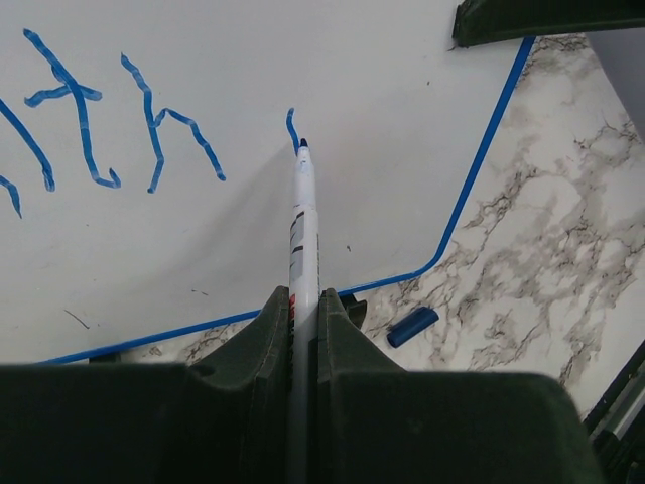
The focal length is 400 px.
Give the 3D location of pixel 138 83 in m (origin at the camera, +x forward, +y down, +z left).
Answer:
(0.127, -0.053, 0.060)

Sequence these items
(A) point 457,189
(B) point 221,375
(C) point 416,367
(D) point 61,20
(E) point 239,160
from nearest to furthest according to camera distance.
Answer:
1. (B) point 221,375
2. (D) point 61,20
3. (E) point 239,160
4. (A) point 457,189
5. (C) point 416,367

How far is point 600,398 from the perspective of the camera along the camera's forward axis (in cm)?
36.0

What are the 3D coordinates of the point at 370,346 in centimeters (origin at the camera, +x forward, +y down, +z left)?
(9.1, 2.3, -1.0)

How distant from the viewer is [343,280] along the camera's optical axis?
0.239 metres

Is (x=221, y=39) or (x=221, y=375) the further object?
(x=221, y=39)

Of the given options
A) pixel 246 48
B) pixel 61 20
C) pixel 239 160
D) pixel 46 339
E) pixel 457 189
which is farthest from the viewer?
pixel 457 189

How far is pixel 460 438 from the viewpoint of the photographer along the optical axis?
0.031 m

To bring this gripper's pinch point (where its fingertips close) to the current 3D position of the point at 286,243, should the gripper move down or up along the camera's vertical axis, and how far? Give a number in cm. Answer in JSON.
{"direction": "up", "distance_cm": 2.0}

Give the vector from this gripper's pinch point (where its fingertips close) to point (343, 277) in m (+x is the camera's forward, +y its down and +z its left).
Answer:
(0.088, 0.000, -0.017)

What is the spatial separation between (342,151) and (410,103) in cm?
3.6

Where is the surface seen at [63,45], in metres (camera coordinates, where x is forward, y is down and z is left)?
(0.113, -0.058, 0.076)

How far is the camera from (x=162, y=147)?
14.4 cm

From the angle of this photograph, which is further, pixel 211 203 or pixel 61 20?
pixel 211 203

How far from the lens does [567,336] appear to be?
1.158ft

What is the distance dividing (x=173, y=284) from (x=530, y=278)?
0.974ft

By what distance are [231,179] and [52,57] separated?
0.070m

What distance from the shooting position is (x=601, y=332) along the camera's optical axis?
14.49 inches

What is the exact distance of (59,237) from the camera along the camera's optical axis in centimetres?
15.3

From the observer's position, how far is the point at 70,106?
124 mm

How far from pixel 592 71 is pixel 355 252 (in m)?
0.362

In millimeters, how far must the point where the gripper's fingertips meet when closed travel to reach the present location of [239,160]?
61

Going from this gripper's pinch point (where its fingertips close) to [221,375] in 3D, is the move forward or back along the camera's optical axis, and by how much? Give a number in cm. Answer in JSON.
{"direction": "back", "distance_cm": 8.0}

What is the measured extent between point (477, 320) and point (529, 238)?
0.093 metres

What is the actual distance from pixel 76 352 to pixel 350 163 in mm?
167

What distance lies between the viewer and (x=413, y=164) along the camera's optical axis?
0.195m

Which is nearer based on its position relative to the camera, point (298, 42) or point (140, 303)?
point (298, 42)
